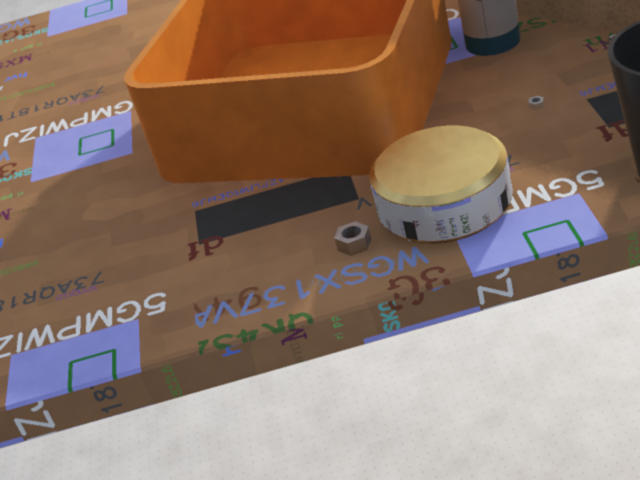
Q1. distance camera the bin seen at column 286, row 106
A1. ~72.6 cm.

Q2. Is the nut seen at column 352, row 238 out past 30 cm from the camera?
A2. Yes.

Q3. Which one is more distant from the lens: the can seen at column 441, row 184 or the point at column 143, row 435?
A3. The point at column 143, row 435.

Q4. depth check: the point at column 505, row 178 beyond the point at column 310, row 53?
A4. No.

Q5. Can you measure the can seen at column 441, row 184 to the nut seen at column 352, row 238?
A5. ~6.4 cm.

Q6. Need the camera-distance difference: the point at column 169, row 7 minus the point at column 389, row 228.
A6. ~38.4 cm.

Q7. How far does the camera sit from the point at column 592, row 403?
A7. ~136.5 cm.

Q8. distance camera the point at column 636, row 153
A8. ~65.4 cm.

